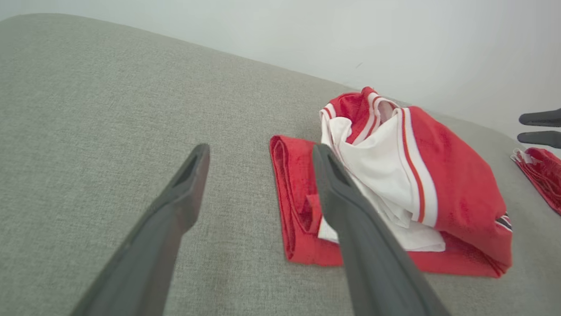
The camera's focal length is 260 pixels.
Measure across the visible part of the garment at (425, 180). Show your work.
True size: about 20.2 cm
Edge pixels: (358, 93), (499, 276)
Size in the image = sqrt((499 - 358)^2 + (276 - 93)^2) = 231 px
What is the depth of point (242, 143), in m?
0.247
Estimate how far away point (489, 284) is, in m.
0.214
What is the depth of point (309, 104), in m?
0.343
